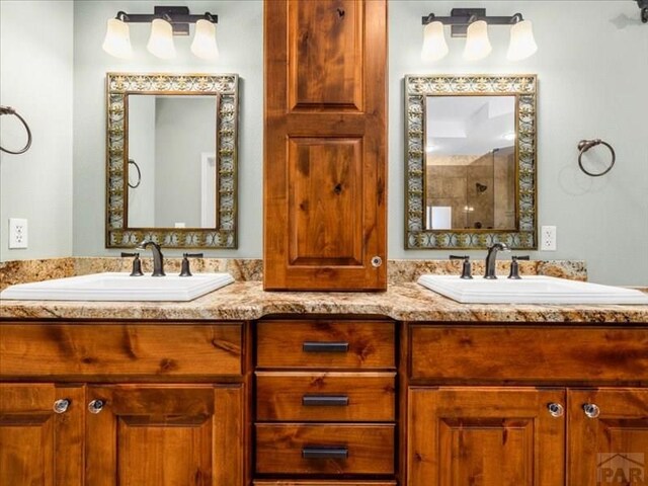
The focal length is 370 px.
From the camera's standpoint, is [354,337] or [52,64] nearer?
[354,337]

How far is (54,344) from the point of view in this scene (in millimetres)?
1015

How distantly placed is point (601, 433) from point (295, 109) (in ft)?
4.43

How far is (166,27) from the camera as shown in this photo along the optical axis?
5.29 ft

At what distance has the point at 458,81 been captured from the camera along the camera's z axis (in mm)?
1627

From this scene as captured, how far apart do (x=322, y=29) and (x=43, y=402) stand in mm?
1442

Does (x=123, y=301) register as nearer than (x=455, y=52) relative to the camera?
Yes

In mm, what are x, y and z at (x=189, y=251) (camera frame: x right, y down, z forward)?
(-609, 39, 1670)

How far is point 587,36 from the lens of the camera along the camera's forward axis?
5.34 feet

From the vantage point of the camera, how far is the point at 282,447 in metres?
1.07

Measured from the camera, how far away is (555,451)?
101 cm

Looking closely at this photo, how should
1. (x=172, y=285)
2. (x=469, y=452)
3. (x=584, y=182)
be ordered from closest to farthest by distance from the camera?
1. (x=469, y=452)
2. (x=172, y=285)
3. (x=584, y=182)

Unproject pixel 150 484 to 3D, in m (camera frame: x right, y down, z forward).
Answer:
(-0.48, 0.67, 1.03)

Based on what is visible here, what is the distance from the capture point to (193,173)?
1.66 meters

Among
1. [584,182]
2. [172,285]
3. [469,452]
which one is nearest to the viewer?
[469,452]

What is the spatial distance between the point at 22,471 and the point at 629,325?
67.7 inches

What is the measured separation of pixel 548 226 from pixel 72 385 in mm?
1867

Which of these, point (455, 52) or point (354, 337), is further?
point (455, 52)

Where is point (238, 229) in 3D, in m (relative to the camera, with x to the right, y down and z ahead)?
(-0.39, -0.06, 1.67)

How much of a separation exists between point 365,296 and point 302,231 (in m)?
0.32

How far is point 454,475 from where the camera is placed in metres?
1.03

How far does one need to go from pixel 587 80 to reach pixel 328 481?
1.90m

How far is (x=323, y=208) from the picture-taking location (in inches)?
51.3
